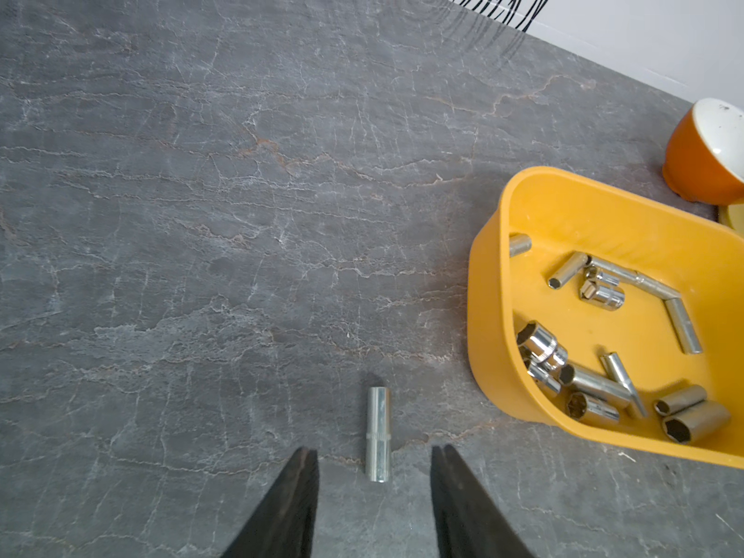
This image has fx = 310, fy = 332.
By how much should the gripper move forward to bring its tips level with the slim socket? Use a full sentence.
Only counting the approach direction, the slim socket is forward of the fingertip plane by 63 mm.
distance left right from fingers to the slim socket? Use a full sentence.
To be in line with the slim socket, the fingertips should slide 3 mm right.
